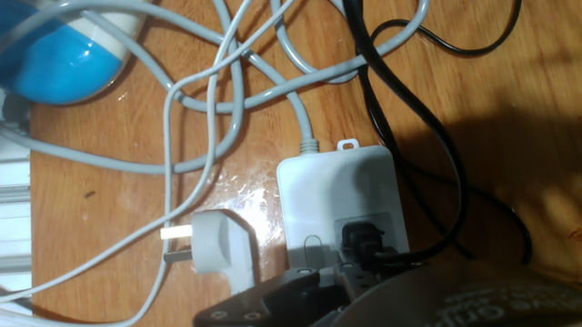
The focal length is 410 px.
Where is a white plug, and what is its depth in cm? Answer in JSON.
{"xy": [219, 252], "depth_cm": 23.3}
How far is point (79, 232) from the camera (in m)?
0.265
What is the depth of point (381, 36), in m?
0.279
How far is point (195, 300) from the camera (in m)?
0.261
